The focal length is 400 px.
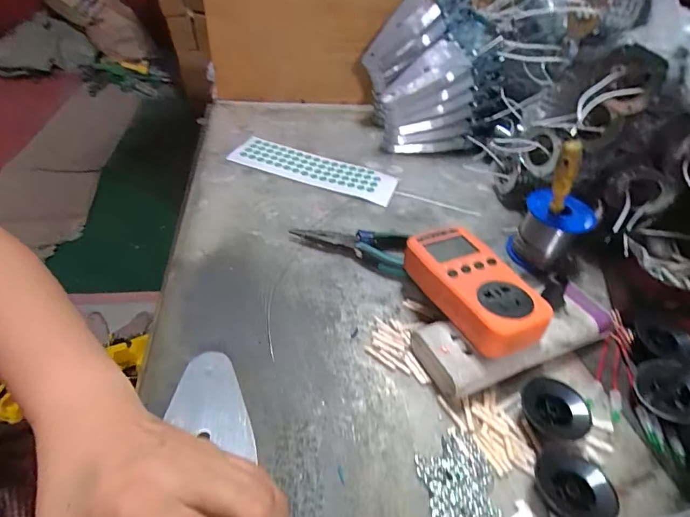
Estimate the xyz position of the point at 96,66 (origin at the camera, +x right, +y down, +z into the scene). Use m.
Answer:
(-1.435, -1.112, 2.326)

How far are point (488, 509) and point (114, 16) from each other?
9.328ft

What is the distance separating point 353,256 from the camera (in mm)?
419

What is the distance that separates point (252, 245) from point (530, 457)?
1.018 feet

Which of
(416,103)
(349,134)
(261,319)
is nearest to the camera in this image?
(261,319)

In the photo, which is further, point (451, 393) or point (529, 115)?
point (529, 115)

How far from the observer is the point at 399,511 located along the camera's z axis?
0.259 meters

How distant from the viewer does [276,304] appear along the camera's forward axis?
37.3cm

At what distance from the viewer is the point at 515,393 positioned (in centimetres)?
32.4

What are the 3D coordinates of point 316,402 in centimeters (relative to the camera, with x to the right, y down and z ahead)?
(-2.2, 11.0, 30.8)

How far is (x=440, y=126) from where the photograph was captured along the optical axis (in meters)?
0.569

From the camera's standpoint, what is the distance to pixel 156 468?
0.654 ft

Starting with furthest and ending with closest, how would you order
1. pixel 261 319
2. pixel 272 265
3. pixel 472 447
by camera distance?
1. pixel 272 265
2. pixel 261 319
3. pixel 472 447

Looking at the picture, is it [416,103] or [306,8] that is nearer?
[416,103]

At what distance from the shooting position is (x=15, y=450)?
36.2 centimetres

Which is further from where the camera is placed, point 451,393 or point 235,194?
point 235,194

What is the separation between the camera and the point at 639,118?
1.279 feet

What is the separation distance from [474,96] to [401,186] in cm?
16.7

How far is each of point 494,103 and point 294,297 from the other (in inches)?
16.07

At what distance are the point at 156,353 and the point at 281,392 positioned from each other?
0.346ft

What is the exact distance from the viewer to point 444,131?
1.887ft

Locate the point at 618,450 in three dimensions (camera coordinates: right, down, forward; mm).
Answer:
(202, 143, 299)

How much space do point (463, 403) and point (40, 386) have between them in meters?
0.286
